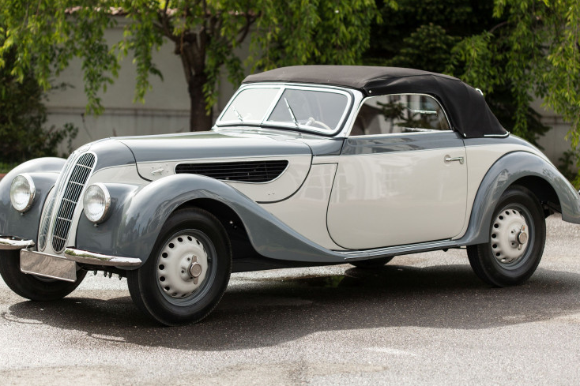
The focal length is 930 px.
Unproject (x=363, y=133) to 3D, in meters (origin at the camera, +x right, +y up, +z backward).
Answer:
(0.57, 0.47, -7.22)

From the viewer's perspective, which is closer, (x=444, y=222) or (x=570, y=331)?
(x=570, y=331)

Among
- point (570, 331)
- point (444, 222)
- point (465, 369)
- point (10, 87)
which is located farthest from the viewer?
point (10, 87)

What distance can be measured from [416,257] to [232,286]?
7.72 ft

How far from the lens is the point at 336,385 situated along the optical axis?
16.3ft

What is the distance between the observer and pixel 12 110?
17759 mm

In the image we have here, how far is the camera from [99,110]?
1656cm

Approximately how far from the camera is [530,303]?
7183 millimetres

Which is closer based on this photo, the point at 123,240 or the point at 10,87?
the point at 123,240

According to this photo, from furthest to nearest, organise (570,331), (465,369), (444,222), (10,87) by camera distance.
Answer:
1. (10,87)
2. (444,222)
3. (570,331)
4. (465,369)

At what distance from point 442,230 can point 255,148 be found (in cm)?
182

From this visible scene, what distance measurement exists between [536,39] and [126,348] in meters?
11.2

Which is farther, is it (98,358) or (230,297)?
(230,297)

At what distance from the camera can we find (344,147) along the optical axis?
699 centimetres

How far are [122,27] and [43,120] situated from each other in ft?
8.08

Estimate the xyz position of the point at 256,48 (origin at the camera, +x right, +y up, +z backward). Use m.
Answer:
(-0.55, 2.36, -15.14)

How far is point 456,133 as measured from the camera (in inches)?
302

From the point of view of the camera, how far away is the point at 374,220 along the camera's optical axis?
280 inches

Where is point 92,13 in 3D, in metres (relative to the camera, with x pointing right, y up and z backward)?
(-3.24, 2.96, -15.26)

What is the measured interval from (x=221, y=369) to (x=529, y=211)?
3783mm

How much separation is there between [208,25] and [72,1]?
9.72ft

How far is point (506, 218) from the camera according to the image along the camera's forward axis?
309 inches

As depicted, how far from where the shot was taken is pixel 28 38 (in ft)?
49.1
